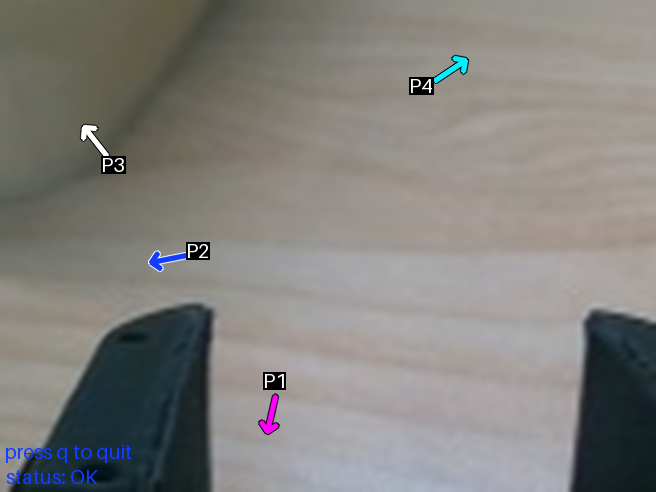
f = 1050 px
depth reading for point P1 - 16.5 cm
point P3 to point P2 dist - 3.1 cm
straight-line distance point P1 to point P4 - 9.8 cm
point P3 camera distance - 20.1 cm
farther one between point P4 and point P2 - point P4
